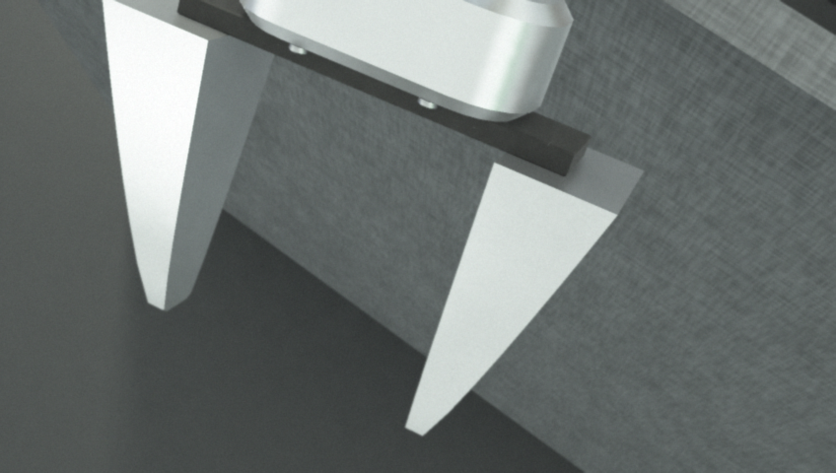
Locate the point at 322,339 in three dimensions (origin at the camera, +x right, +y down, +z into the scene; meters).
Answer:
(-0.096, 0.104, 1.119)

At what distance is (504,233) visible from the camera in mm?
253

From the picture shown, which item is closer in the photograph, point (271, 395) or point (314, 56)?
point (314, 56)

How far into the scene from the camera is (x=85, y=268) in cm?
113.9

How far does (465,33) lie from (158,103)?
8.2 cm

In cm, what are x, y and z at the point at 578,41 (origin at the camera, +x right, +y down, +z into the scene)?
(5.4, -6.5, 37.1)

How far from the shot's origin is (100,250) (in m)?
1.144

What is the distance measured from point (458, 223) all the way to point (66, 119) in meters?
0.685

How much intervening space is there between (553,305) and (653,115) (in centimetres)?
29.1

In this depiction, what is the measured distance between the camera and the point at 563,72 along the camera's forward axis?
39.7cm

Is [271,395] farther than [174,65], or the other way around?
[271,395]

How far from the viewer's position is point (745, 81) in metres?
0.326

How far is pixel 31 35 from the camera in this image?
1213 mm

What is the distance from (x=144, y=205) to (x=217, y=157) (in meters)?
0.023

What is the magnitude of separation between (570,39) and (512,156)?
0.131 meters

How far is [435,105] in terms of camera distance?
0.829ft

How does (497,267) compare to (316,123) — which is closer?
(497,267)

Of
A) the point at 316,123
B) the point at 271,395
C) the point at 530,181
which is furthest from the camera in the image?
the point at 271,395

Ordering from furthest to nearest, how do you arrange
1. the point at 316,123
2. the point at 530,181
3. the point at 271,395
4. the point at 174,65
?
the point at 271,395 > the point at 316,123 > the point at 174,65 > the point at 530,181

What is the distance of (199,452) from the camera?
42.79 inches

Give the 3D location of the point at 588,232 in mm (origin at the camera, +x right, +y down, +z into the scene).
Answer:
(38, -1, 245)

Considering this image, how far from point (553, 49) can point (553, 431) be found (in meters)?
0.792

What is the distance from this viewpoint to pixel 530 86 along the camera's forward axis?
251 mm
